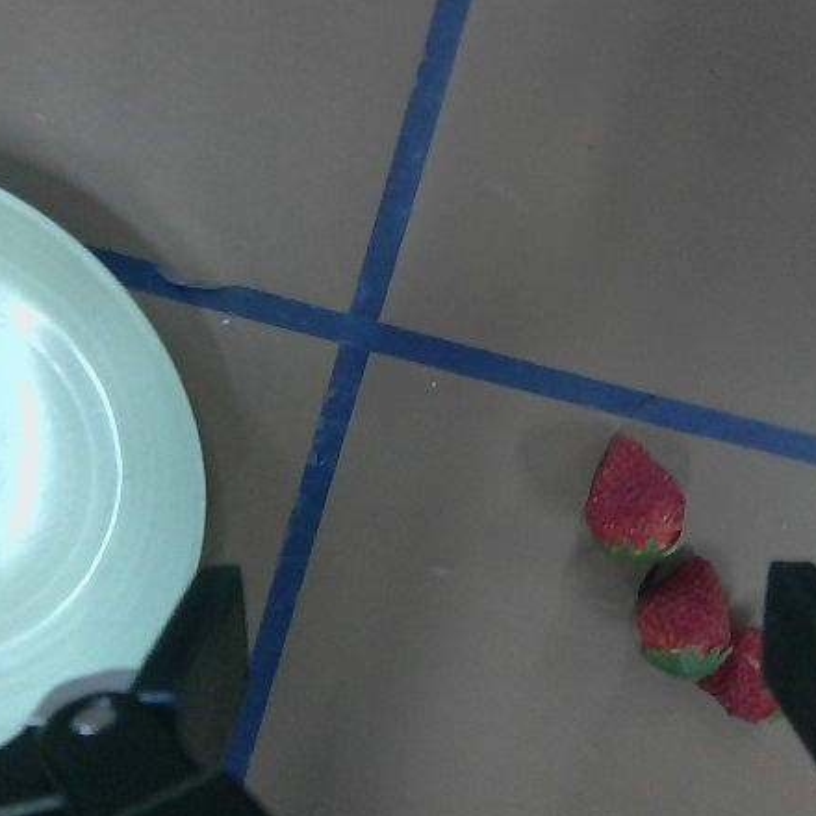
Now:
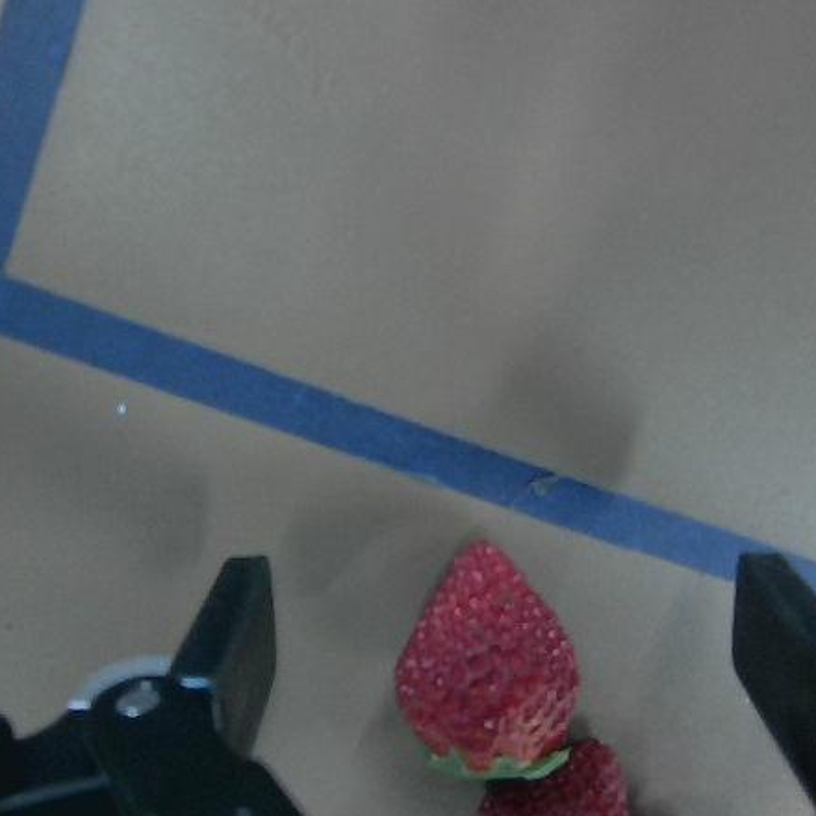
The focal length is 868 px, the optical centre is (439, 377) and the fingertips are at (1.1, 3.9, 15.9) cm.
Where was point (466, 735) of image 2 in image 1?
[630, 528]
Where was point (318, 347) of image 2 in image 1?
[528, 341]
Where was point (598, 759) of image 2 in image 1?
[701, 564]
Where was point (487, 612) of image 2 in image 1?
[632, 468]
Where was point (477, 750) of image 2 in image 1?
[637, 536]
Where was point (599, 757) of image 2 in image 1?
[702, 563]
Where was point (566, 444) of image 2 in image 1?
[662, 380]
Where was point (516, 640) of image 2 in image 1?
[649, 479]
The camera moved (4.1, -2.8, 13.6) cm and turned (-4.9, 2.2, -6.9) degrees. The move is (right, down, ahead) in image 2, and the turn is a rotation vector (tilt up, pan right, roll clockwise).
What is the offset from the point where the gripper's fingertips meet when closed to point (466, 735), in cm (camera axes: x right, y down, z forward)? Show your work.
Match in image 1: (630, 528)
Lens distortion: small
With the camera's turn undone = (630, 528) rotated by (4.9, -2.2, 6.9) degrees = (579, 471)
Disparity in y = 471 − 735 = -264 px
Pixels from centre = 471 − 377 = 94 px
Depth = (focal length × move down − pixels from centre × move ahead) ÷ disparity = (868 × (-2.8) − 94 × 13.6) ÷ (-264) = (-2430.4 − 1278.4) ÷ (-264) = -3708.8 ÷ (-264) = 14.0 cm
Right of the camera = (x − centre x) × depth ÷ focal length = (466 − 439) × 14.0 ÷ 868 = 0.4 cm
Down from the camera = (y − centre y) × depth ÷ focal length = (735 − 377) × 14.0 ÷ 868 = 5.8 cm
From the fingertips = (right, down, depth) − fingertips = (0.4, 5.8, 14.0) − (1.1, 3.9, 15.9) = (-0.7, 1.9, -1.9) cm
If I closed now, would that point be between the fingertips? maybe
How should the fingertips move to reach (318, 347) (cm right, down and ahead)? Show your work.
Match in image 1: (528, 341)
Lens distortion: small
With the camera's turn undone = (528, 341) rotated by (4.9, -2.2, 6.9) degrees = (503, 276)
Disparity in x = 503 − 318 = 185 px
Pixels from centre = 503 − 439 = 64 px
Depth = (focal length × move right − pixels from centre × move ahead) ÷ disparity = (868 × 4.1 − 64 × 13.6) ÷ 185 = (3558.8 − 870.4) ÷ 185 = 2688.4 ÷ 185 = 14.5 cm
Right of the camera = (x − centre x) × depth ÷ focal length = (318 − 439) × 14.5 ÷ 868 = -2.0 cm
Down from the camera = (y − centre y) × depth ÷ focal length = (347 − 377) × 14.5 ÷ 868 = -0.5 cm
From the fingertips = (right, down, depth) − fingertips = (-2.0, -0.5, 14.5) − (1.1, 3.9, 15.9) = (-3.1, -4.4, -1.4) cm
If I closed now, would that point be between the fingertips? no
